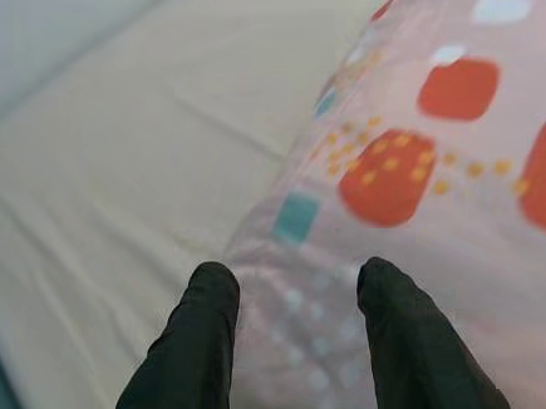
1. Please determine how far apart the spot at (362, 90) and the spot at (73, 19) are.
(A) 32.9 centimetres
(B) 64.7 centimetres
B
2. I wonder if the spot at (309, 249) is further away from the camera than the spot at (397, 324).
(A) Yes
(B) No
A
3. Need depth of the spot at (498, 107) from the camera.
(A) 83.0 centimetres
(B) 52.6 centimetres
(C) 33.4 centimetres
C
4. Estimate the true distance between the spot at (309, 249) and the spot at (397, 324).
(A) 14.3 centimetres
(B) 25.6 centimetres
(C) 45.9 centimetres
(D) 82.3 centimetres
B
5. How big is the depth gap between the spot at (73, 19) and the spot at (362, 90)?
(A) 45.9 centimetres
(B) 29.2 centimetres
A
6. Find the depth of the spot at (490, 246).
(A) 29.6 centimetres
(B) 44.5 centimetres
A
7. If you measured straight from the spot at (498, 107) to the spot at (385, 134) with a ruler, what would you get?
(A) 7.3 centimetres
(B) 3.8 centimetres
A
